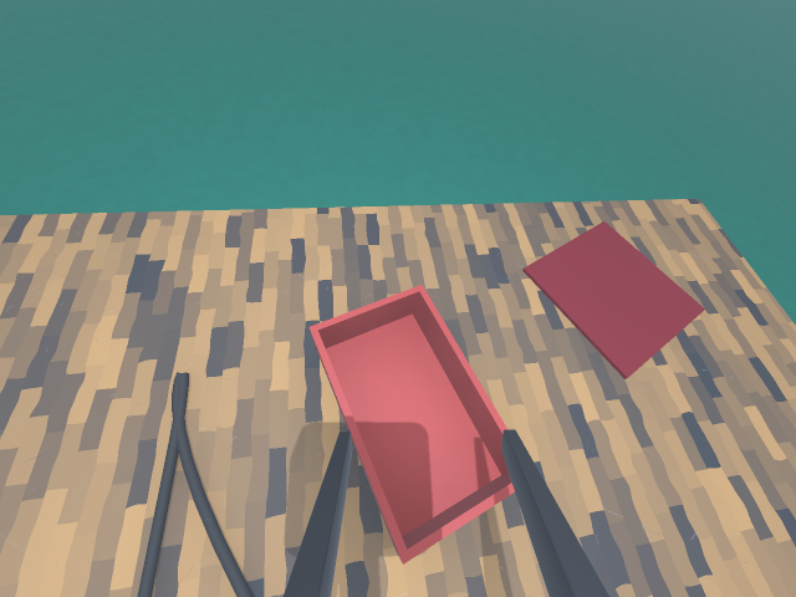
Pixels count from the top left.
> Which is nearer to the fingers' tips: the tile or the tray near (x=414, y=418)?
tray
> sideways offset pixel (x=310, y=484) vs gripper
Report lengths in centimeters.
left: 5.7
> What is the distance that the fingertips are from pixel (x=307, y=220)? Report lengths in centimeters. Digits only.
18.5
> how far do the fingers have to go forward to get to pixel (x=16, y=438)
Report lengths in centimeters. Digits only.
2.1
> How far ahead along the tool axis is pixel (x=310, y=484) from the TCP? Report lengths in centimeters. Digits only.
1.5
